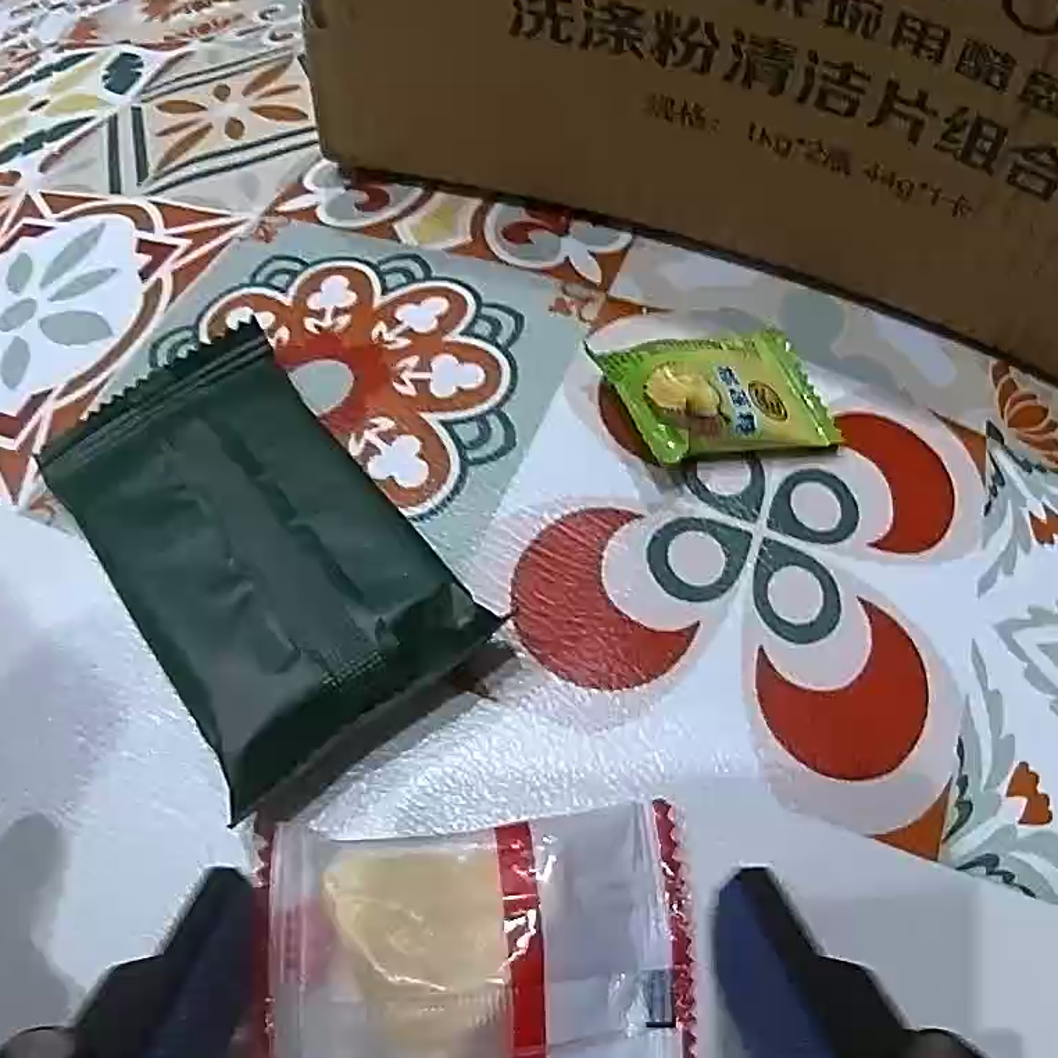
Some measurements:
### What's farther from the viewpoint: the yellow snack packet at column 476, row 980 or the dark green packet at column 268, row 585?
the dark green packet

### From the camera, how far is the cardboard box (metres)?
0.115 m

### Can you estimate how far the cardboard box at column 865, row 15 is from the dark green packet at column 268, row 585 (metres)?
0.152 m

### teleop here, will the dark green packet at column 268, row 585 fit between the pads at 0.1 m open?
yep

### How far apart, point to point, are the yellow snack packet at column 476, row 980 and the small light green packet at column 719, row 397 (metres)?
0.109 m

